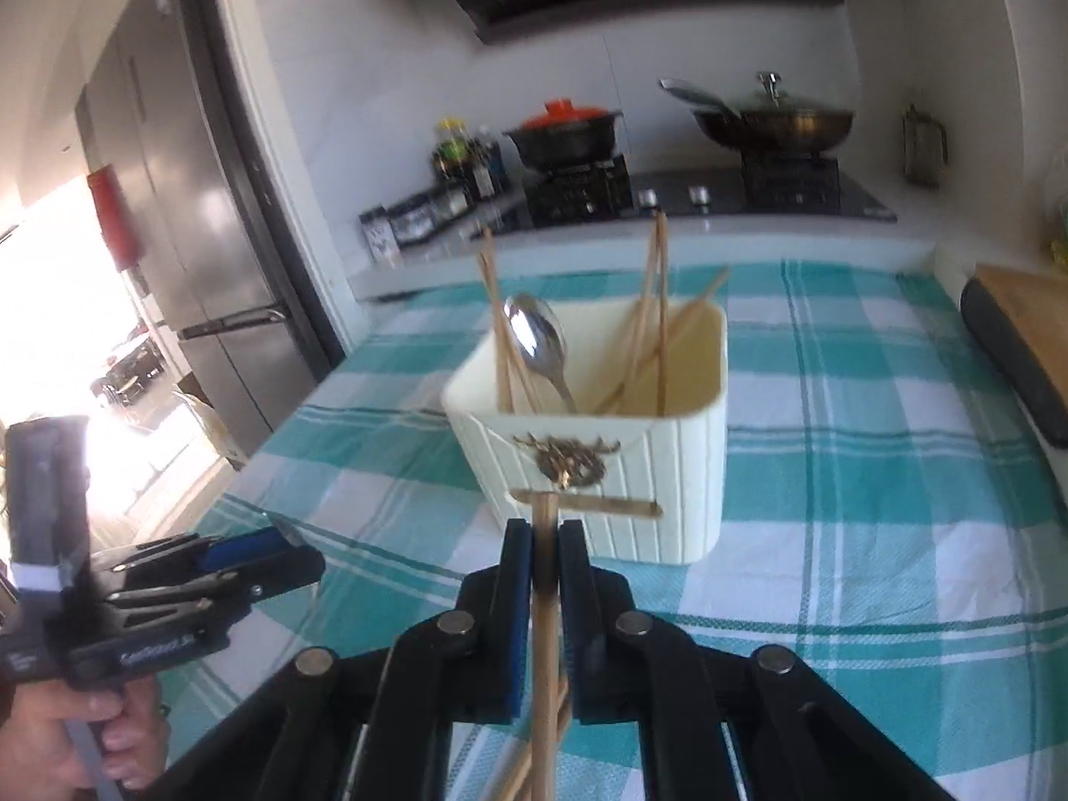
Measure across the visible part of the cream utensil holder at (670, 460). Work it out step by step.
Actual size ≈ 14.5 cm
Edge pixels: (453, 428), (725, 433)
Apparent size = √((725 − 453)² + (433 − 428)²) = 272 px
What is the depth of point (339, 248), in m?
0.814
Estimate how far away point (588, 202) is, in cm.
82.0
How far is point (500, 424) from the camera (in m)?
0.238
